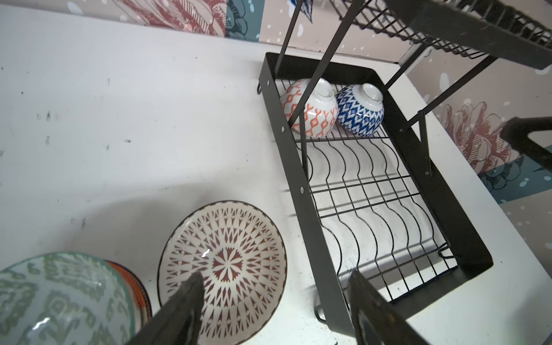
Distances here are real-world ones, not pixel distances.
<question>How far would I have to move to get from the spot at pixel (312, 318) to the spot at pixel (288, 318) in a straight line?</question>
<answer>Somewhere around 3.2 centimetres.</answer>
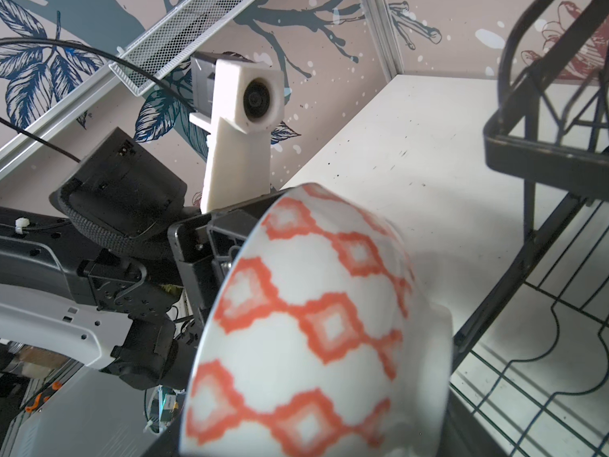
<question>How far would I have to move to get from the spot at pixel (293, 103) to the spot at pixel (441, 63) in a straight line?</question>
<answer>Somewhere around 36.8 centimetres.</answer>
